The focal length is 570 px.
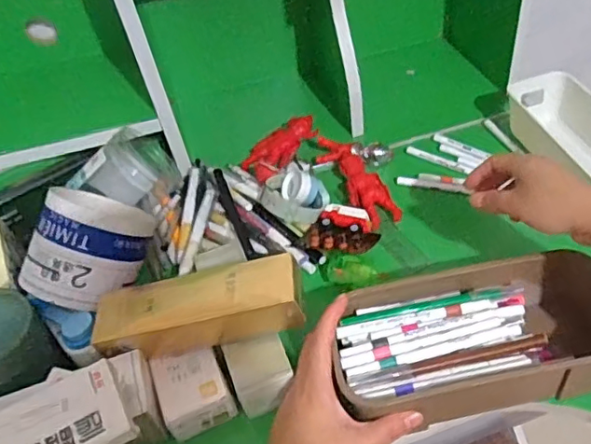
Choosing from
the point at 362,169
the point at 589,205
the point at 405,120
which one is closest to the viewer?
the point at 589,205

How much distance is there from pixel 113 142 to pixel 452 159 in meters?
0.385

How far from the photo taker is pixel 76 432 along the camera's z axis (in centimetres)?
41.8

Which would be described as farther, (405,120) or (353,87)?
(405,120)

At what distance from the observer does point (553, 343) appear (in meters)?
0.510

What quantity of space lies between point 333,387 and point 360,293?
11.7 centimetres

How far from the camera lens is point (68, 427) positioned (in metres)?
0.421

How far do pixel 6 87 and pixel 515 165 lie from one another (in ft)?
1.988

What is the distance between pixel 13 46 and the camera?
2.377 ft

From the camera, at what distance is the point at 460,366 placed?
0.441 meters

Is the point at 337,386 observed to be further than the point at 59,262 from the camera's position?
No

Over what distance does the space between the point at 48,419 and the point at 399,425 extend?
0.253m

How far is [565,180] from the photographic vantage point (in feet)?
1.405

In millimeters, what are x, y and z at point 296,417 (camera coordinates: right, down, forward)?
(2, 149, 439)

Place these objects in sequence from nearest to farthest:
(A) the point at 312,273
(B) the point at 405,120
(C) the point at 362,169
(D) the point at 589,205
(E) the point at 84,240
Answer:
1. (D) the point at 589,205
2. (E) the point at 84,240
3. (A) the point at 312,273
4. (C) the point at 362,169
5. (B) the point at 405,120

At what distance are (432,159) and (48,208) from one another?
0.420 metres

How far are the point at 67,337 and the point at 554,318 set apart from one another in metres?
0.433

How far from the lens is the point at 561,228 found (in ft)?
1.378

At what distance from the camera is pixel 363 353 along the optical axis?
458 millimetres

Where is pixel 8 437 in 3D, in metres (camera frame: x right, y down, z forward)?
(-0.196, 0.150, 0.421)

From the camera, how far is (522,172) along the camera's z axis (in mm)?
464

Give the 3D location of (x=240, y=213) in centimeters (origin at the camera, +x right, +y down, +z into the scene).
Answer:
(-5.8, -1.0, 63.4)

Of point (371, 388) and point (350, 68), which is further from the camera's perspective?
point (350, 68)
